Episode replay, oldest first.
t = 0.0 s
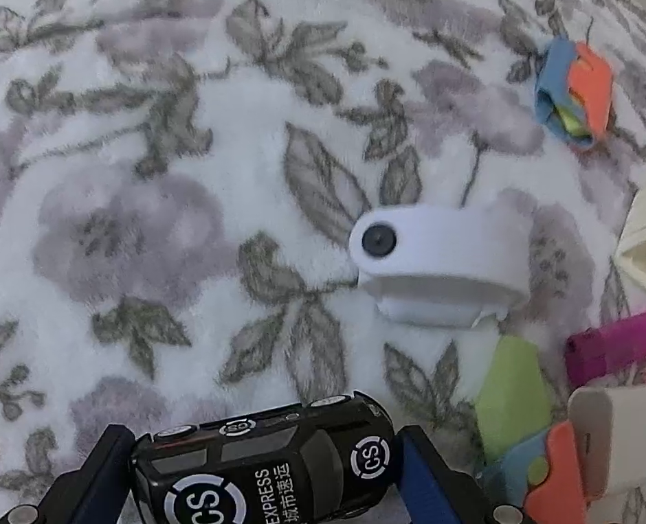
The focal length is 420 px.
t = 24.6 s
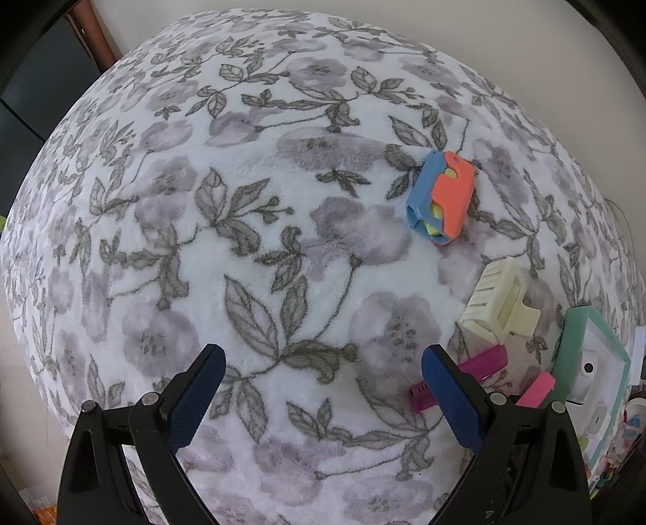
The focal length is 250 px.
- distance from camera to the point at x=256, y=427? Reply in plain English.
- Measured from the camera, the point at x=256, y=427 is 136 mm away.
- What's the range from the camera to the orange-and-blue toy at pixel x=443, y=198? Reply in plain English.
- From where the picture was taken, the orange-and-blue toy at pixel x=443, y=198 is about 145 mm away.
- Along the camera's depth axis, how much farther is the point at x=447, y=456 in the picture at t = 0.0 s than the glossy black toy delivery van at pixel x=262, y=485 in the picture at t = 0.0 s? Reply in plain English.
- The additional distance from the camera to the point at x=447, y=456 in the picture at t = 0.0 s, beyond the glossy black toy delivery van at pixel x=262, y=485 in the picture at t = 0.0 s, is 42 mm.
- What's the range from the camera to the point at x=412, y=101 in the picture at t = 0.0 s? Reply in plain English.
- From where the picture was taken, the point at x=412, y=101 in the picture at t = 0.0 s is about 173 mm away.
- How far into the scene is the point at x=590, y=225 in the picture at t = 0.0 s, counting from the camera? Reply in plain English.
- The camera sees the point at x=590, y=225 in the picture at t = 0.0 s at a depth of 171 mm.
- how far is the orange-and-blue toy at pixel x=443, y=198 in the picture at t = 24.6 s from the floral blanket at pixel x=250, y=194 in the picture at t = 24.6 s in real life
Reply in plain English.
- The distance separating the floral blanket at pixel x=250, y=194 in the picture at t = 24.6 s and the orange-and-blue toy at pixel x=443, y=198 in the picture at t = 24.6 s is roughly 131 mm.
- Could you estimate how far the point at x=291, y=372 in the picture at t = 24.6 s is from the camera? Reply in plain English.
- The estimated depth of the point at x=291, y=372 in the picture at t = 24.6 s from the camera is 144 mm.
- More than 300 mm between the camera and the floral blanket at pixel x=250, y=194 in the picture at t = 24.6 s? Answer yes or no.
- No.
